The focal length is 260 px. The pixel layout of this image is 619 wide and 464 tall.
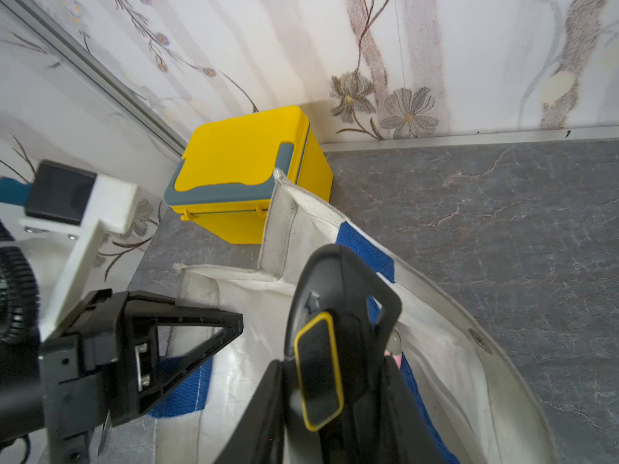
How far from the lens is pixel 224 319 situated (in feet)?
0.688

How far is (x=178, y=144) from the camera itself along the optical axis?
0.741m

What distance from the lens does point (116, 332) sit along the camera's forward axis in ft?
0.485

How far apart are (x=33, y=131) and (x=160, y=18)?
1.068 ft

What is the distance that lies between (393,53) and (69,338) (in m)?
0.452

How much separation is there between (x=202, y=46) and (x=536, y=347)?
645 mm

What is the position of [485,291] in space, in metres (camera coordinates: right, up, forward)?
(0.224, -0.071, 0.326)

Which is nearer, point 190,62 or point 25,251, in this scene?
point 25,251

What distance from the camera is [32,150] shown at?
541mm

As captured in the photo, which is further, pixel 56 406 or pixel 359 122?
pixel 359 122

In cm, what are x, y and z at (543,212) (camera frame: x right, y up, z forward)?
(31.3, 2.4, 33.3)

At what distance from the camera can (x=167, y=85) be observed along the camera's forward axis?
0.584 m

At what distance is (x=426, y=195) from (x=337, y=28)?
26.8 centimetres

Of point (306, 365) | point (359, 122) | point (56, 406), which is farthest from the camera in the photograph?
point (359, 122)

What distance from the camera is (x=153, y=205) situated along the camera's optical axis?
2.375ft

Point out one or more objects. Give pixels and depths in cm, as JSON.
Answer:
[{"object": "black art knife", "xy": [338, 315], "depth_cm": 7.6}, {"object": "yellow box", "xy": [239, 148], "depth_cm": 39.4}]

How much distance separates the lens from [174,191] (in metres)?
0.415

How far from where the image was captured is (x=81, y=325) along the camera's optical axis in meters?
0.150
